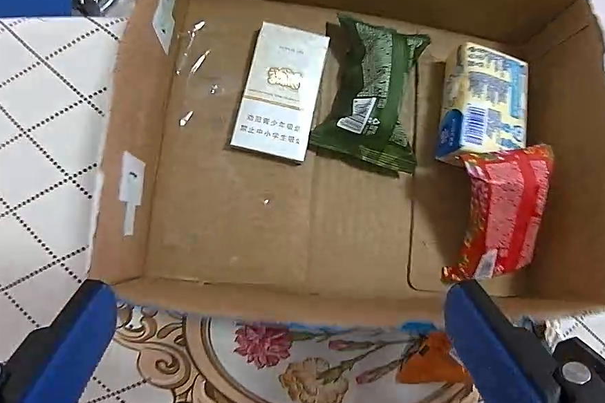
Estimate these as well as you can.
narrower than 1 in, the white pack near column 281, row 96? nope
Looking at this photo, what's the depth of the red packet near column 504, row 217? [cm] 26.5 cm
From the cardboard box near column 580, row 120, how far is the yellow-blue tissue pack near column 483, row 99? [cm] 8.8 cm
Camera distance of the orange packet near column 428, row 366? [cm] 29.2 cm
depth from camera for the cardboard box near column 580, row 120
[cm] 27.2 cm
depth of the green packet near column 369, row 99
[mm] 293 mm
